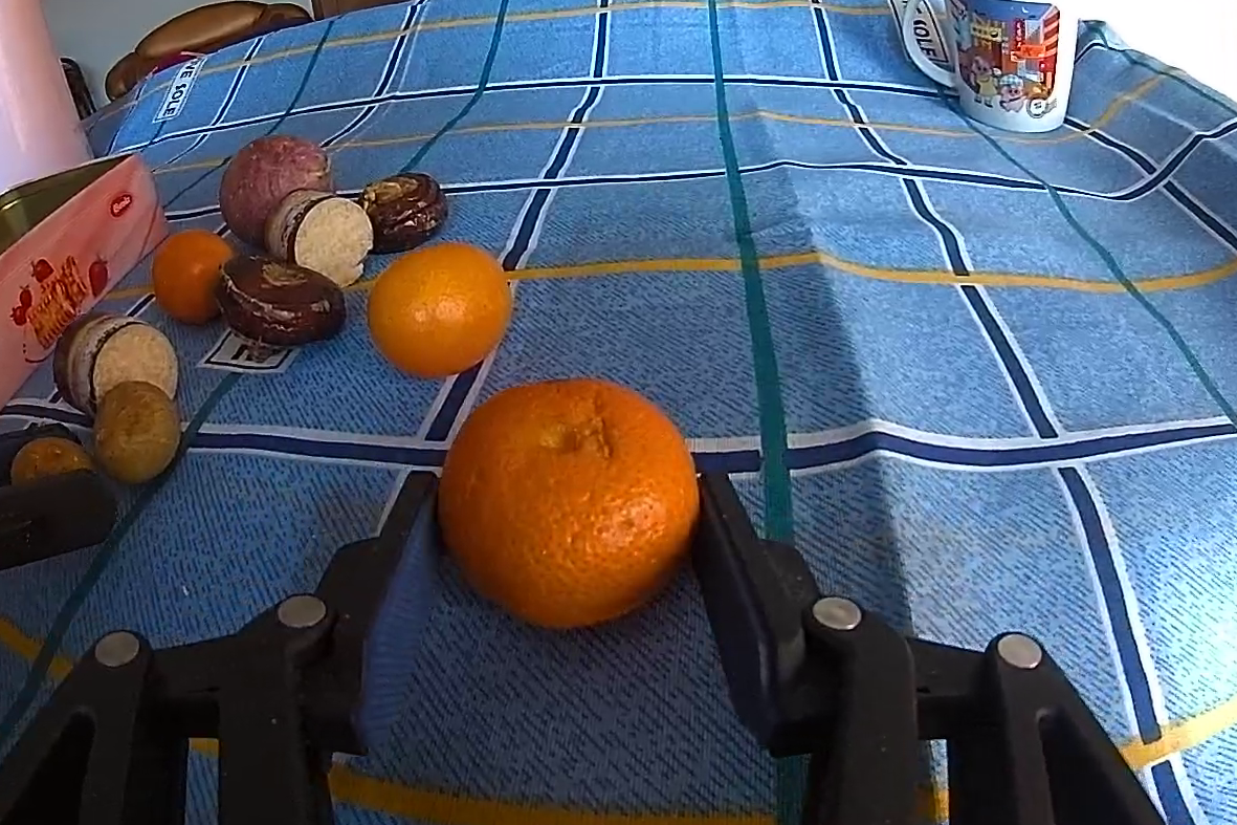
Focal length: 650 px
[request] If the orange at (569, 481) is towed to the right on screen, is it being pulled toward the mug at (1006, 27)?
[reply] yes
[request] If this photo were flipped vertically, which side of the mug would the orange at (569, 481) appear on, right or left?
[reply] left
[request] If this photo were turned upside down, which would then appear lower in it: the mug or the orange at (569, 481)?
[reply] the mug
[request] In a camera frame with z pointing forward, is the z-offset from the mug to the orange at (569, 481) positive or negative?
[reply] negative
